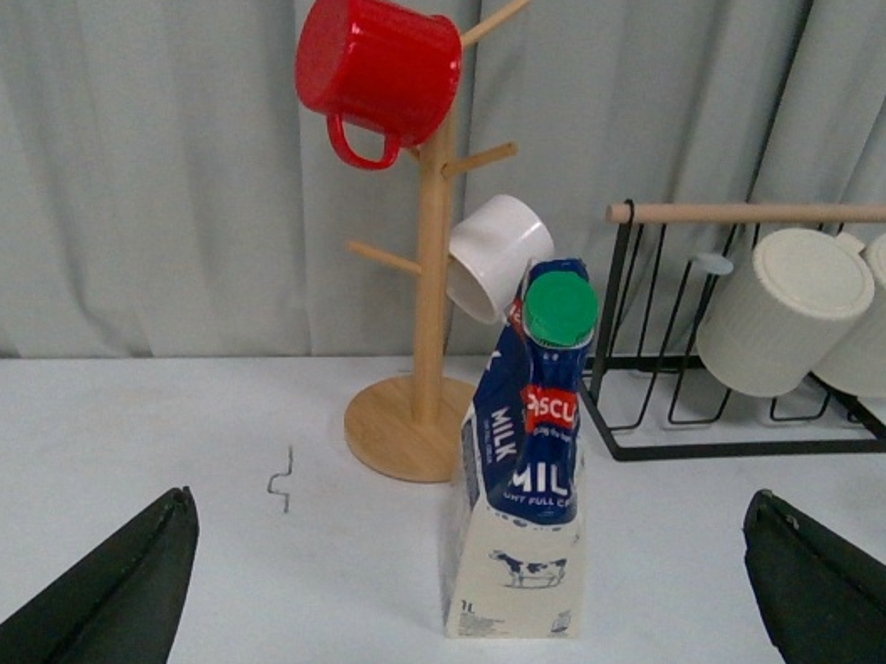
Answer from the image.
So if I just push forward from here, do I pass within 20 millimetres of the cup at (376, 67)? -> No
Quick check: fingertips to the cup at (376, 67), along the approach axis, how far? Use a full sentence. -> The approach depth from the fingertips to the cup at (376, 67) is about 284 millimetres.
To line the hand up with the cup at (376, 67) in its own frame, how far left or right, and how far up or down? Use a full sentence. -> It's 19 millimetres left and 27 millimetres up in the gripper's frame.
